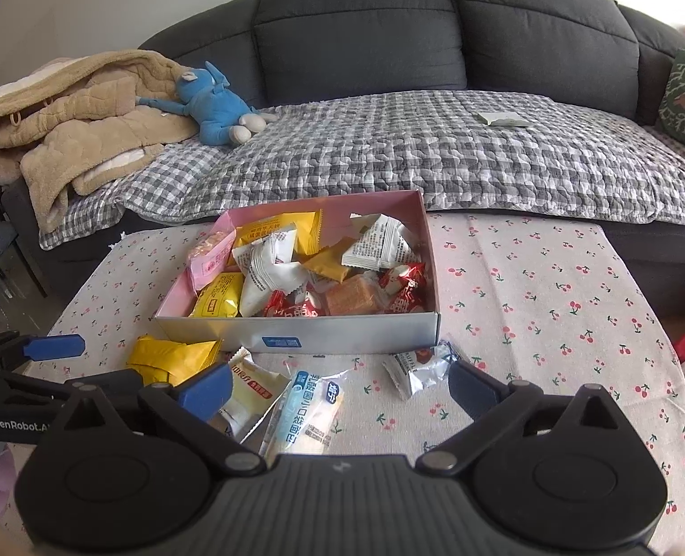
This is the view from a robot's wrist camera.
Between the pink box at [343, 334] and the point at [421, 290], what's the distance?
Answer:
Approximately 0.074 metres.
Need to know the nearer one: the point at [416, 284] or the point at [596, 100].
Answer:
The point at [416, 284].
